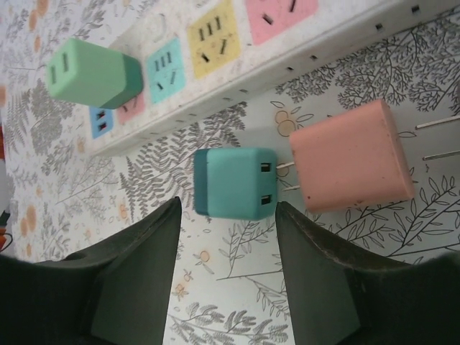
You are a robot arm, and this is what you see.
### As the camera sees it, how much left or right, up or down, and forward or back does the white power strip near (302,61) need to travel to get to the loose pink plug near (351,155)? Answer in millimetres.
right 15 / down 47 / back 21

### Pick the one farther from the gripper's fingertips: the loose teal plug near (236,182) or the green plug near (93,73)?
green plug

